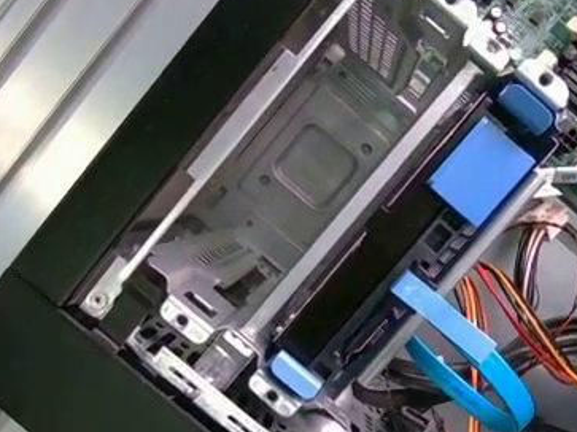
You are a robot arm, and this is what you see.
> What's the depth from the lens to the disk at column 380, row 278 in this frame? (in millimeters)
190 mm
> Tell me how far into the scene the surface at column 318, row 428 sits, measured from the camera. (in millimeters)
209 mm
